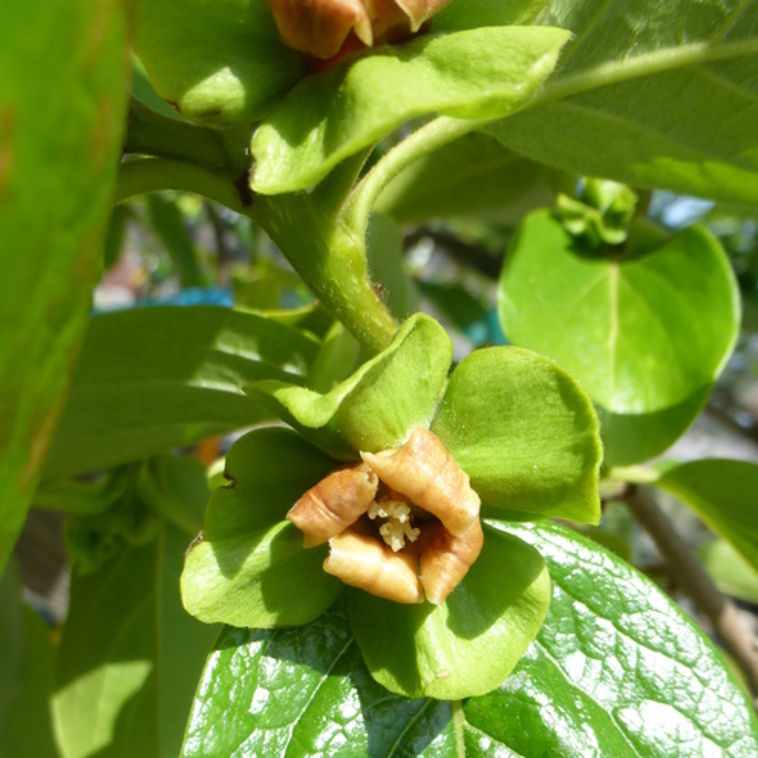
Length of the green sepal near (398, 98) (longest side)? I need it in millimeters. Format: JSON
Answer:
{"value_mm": 32}
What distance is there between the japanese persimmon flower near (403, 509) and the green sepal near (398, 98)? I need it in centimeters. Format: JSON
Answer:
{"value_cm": 4.2}
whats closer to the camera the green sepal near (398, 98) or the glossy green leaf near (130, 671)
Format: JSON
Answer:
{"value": "green sepal"}
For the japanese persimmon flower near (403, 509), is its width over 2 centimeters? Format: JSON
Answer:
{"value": true}
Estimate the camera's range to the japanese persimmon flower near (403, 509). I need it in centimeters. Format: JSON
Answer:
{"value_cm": 14.2}
